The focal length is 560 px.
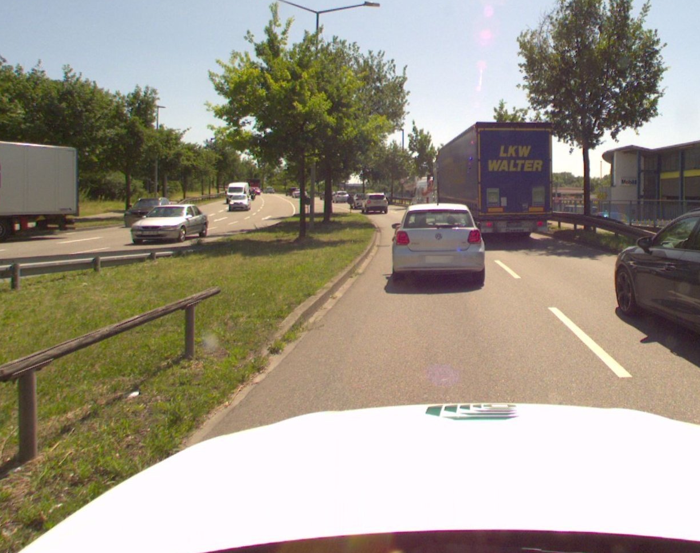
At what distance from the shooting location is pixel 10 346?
6614mm

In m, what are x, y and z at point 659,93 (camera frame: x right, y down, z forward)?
(10.62, -6.12, 16.80)

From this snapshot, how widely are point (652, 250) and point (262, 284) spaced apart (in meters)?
6.11

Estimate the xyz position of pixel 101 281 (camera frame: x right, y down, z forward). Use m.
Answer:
(-4.20, 0.01, 11.03)

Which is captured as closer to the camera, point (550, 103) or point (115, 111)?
point (550, 103)

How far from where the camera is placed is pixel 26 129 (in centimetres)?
2844

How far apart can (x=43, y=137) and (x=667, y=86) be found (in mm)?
27624

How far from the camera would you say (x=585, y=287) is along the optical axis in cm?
898

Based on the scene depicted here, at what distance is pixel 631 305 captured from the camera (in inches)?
261

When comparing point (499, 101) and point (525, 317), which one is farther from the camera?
point (499, 101)

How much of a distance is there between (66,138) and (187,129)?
22.2 metres

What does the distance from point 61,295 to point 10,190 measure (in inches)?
724

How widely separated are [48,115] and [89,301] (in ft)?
77.7

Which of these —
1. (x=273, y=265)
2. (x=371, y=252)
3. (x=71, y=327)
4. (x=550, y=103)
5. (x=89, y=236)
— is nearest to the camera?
(x=71, y=327)

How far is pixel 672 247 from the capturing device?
18.1 ft

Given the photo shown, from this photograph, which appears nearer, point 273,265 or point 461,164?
point 273,265

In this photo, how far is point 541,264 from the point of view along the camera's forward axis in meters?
12.1

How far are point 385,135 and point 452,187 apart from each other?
234 inches

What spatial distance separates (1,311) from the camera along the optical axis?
858 centimetres

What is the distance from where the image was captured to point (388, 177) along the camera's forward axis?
6874 centimetres

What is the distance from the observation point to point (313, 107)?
55.8 feet

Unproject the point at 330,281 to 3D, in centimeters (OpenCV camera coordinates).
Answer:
(-24, 6, 983)

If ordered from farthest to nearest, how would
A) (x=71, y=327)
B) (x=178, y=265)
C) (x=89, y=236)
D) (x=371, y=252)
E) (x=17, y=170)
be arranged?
(x=89, y=236) → (x=17, y=170) → (x=371, y=252) → (x=178, y=265) → (x=71, y=327)
